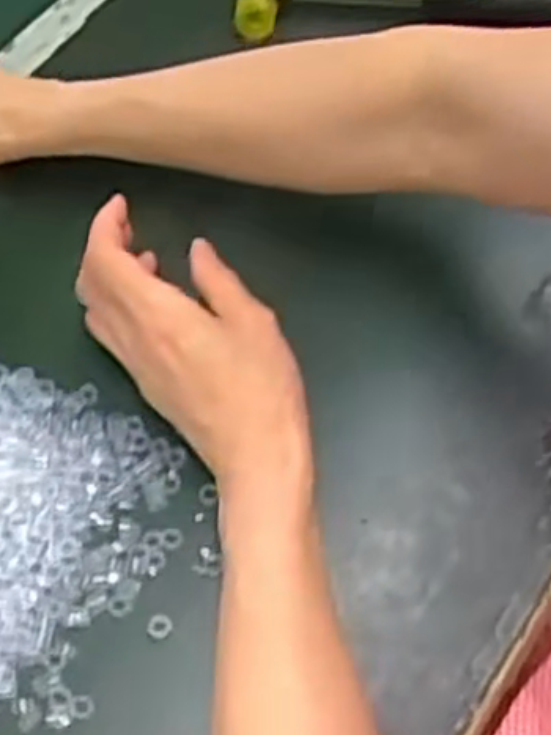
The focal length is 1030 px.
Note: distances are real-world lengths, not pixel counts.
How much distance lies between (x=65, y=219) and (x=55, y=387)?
100 mm

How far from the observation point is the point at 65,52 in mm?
631

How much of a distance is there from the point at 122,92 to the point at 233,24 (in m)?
0.126

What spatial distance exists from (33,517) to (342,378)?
0.166m

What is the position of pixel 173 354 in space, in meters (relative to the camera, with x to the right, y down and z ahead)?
(-0.043, -0.005, 0.436)

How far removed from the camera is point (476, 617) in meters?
0.434

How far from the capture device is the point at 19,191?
0.556 m

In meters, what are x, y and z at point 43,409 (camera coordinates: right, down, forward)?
(-0.110, 0.020, 0.490)

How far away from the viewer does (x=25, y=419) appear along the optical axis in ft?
1.586

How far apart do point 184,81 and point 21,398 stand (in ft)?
0.574

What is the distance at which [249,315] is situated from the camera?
45.7cm

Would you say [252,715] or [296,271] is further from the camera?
[296,271]

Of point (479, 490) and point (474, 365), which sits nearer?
point (479, 490)

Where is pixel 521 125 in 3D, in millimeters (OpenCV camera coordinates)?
(102, -100, 422)

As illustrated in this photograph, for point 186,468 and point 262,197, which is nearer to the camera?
point 186,468

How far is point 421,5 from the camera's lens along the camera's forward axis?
61.3 centimetres

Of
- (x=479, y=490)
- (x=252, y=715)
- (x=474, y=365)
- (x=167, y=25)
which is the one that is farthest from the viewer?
(x=167, y=25)

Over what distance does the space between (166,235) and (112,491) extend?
0.142m

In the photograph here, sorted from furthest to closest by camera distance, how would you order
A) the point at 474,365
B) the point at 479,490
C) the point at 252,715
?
the point at 474,365 → the point at 479,490 → the point at 252,715

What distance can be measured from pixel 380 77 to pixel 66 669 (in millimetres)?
289

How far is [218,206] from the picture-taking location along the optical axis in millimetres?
535

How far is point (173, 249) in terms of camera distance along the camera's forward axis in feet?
1.749

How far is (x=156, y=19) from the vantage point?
24.97 inches
